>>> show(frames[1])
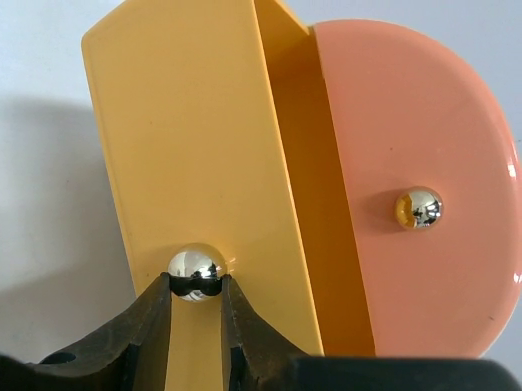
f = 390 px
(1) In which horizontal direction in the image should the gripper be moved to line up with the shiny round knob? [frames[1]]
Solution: Right
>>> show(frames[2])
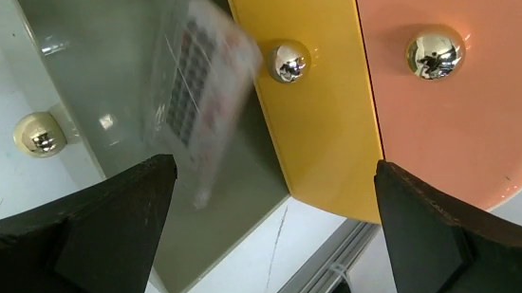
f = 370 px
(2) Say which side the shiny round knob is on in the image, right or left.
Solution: Left
